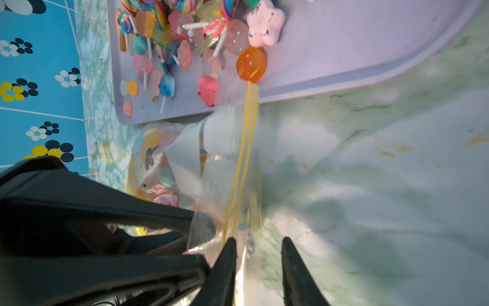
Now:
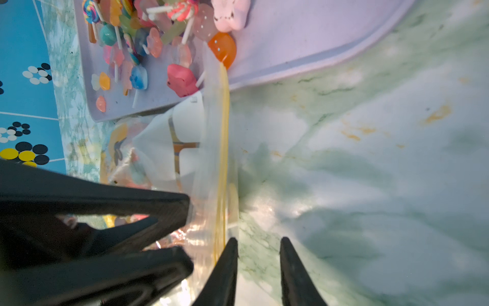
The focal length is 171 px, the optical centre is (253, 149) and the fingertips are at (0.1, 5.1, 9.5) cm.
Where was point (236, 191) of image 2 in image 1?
[259, 200]
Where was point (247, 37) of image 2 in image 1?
[279, 52]
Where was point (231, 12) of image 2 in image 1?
[266, 30]
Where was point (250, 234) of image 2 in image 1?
[273, 243]
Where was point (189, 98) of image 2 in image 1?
[220, 111]
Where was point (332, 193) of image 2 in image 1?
[362, 208]
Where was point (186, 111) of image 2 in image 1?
[218, 124]
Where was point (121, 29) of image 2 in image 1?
[153, 40]
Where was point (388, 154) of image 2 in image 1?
[425, 173]
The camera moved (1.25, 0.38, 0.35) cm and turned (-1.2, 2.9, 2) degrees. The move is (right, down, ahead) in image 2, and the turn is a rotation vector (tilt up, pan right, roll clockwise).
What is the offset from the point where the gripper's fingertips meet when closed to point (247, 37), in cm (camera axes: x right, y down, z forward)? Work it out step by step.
In image 1: (279, 52)
Lens distortion: small
Without the rotation = (279, 52) rotated by (1.2, -2.9, -2) degrees = (267, 47)
Shift in x = 267 − 247 = 20 px
Pixels from centre = 267 − 253 = 14 px
Depth = (focal length × move right − pixels from centre × move ahead) / shift = (171 × 1.25 − 14 × 0.35) / 20 = (213.75 − 4.9) / 20 = 208.85 / 20 = 10.4 cm
Right of the camera ≈ -0.4 cm
Down from the camera ≈ -6.4 cm
From the fingertips = (right, down, depth) − fingertips = (-0.4, -6.4, 10.4) − (0.1, 5.1, 9.5) = (-0.5, -11.5, 0.9) cm
Between the fingers? no
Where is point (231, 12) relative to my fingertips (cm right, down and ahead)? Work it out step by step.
In image 1: (266, 30)
Lens distortion: small
Without the rotation = (266, 30) rotated by (1.2, -2.9, -2) degrees = (253, 25)
Shift in x = 253 − 231 = 22 px
Pixels from centre = 253 − 253 = 0 px
Depth = (focal length × move right − pixels from centre × move ahead) / shift = (171 × 1.25 − 0 × 0.35) / 22 = (213.75 − 0) / 22 = 213.75 / 22 = 9.7 cm
Right of the camera ≈ -1.3 cm
Down from the camera ≈ -7.3 cm
From the fingertips = (right, down, depth) − fingertips = (-1.3, -7.3, 9.7) − (0.1, 5.1, 9.5) = (-1.4, -12.4, 0.2) cm
Between the fingers? no
